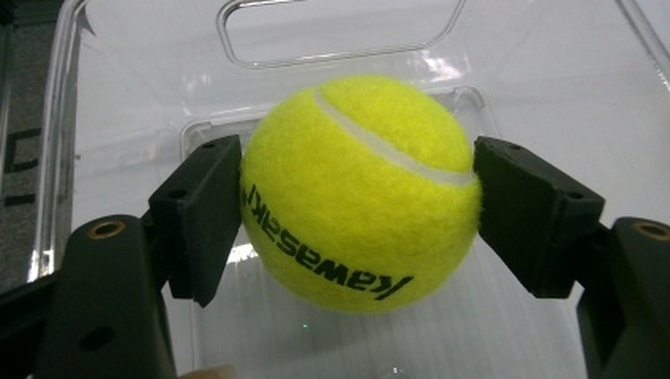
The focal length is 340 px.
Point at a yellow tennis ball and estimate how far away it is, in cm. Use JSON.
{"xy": [359, 193], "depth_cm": 8.1}
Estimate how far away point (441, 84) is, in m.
0.180
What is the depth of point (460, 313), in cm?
14.2
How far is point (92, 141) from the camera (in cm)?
16.1
